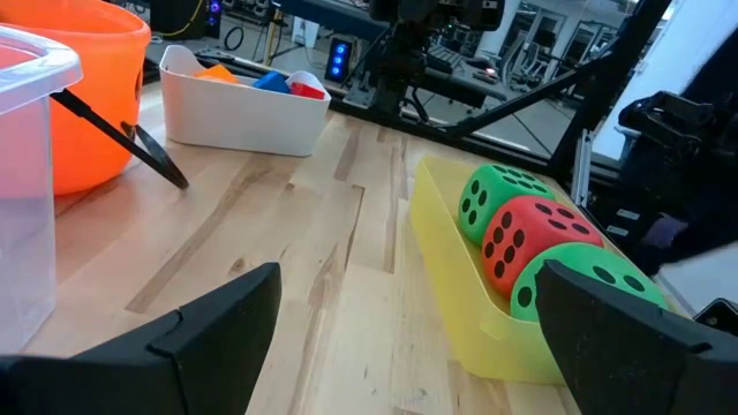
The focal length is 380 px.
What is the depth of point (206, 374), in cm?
6.8
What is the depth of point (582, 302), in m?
0.083
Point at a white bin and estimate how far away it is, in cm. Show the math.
Location: (235, 115)
Edges: (163, 90), (323, 123)
Span in the image = √((323 - 163)² + (123 - 90)²) = 163 px
Real span ≈ 18.2 cm
Depth = focal length · real span / span in the image = 380 · 18.2 / 163 = 42.4 cm
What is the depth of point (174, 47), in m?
0.480
